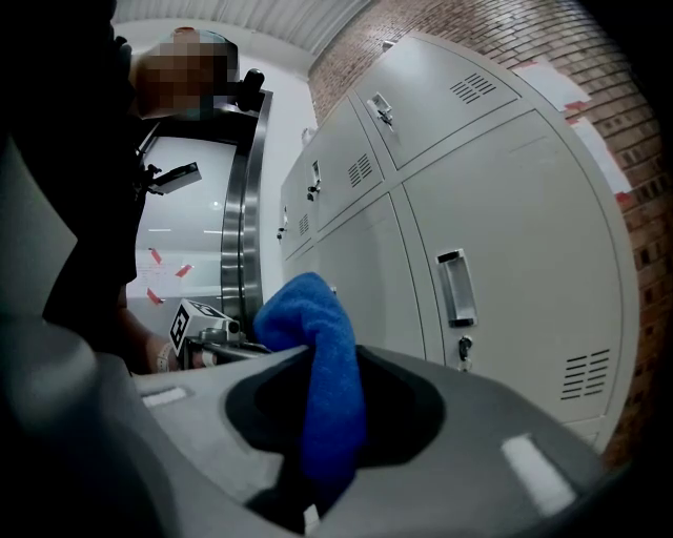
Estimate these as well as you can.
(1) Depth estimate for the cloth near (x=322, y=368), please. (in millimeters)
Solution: 83 mm.
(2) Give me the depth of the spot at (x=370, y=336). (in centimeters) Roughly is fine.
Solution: 32 cm.
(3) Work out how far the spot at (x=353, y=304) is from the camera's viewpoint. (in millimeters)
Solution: 359 mm.
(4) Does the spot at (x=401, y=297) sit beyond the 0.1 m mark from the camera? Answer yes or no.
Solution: Yes.
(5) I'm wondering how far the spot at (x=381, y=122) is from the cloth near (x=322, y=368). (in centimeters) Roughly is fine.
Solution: 46 cm.
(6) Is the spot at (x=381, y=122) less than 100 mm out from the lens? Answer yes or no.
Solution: No.
